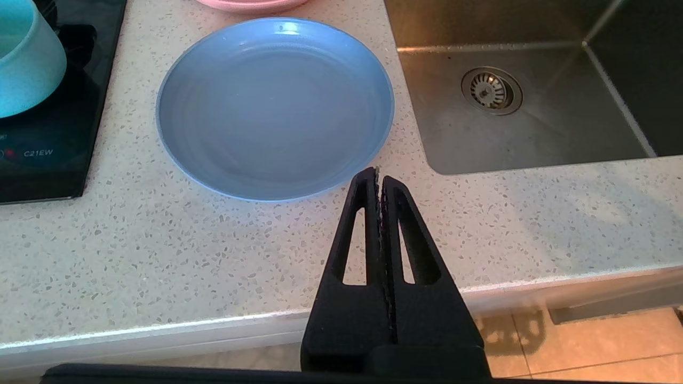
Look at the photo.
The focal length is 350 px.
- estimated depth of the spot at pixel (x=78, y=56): 0.313 metres
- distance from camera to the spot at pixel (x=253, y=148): 0.285 metres
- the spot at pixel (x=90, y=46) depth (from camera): 0.322 metres
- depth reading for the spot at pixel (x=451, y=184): 0.289 metres
